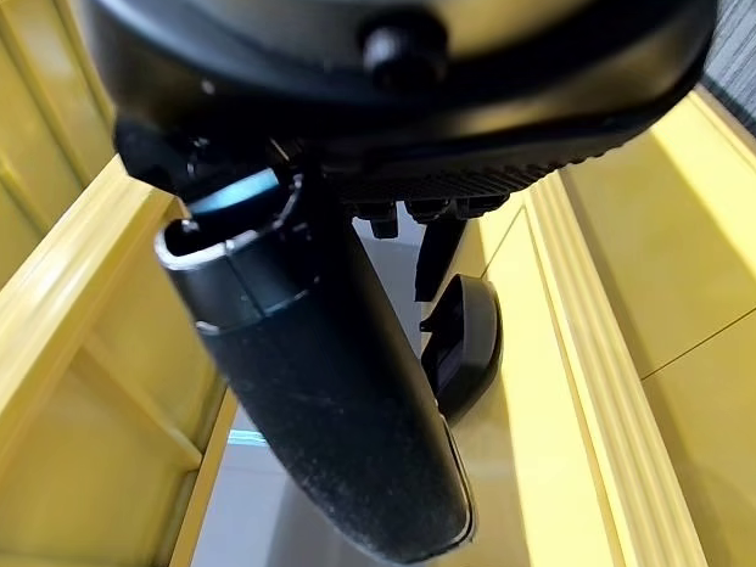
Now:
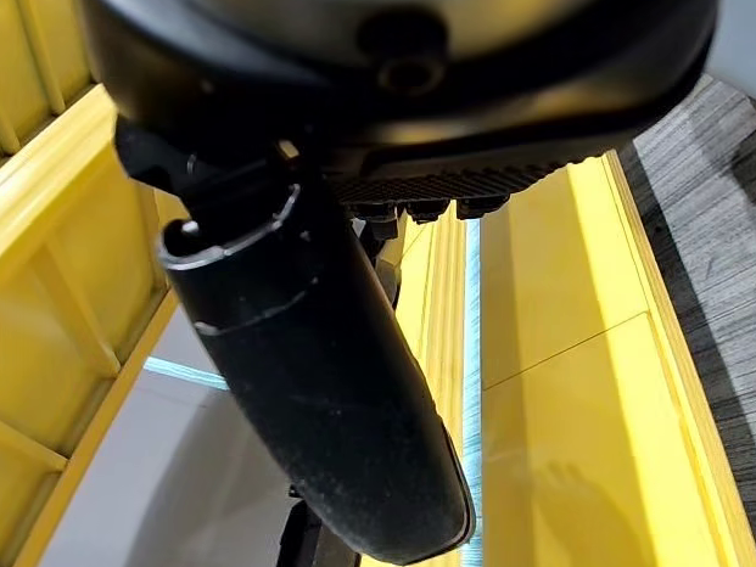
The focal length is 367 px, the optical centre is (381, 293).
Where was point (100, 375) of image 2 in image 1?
[182, 469]
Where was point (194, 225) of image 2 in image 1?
on the gripper
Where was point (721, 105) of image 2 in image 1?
out of view
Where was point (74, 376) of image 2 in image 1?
[156, 479]
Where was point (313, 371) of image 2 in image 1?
on the gripper
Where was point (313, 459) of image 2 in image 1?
on the gripper
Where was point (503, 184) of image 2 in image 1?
on the gripper
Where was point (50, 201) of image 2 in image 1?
[77, 292]
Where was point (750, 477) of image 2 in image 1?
out of view
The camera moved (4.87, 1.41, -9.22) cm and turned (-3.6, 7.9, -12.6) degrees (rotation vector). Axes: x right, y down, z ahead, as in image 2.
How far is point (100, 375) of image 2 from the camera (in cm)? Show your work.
Same point in image 1: (182, 469)
Lens distortion: small
Without the rotation = (182, 469) rotated by (3.6, -7.9, 12.6) degrees = (82, 401)
Disparity in y = 401 - 375 = 26 px
Pixels from centre = 401 - 293 = 108 px
Depth = (focal length * move down - pixels from centre * move ahead) / disparity = (367 * 1.41 - 108 * (-9.22)) / 26 = (517.47 - (-995.76)) / 26 = 1513.23 / 26 = 58.2 cm
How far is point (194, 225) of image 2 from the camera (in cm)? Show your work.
Same point in image 1: it moves with the camera, so can't triangulate
Depth by eye ≈ 5.6 cm
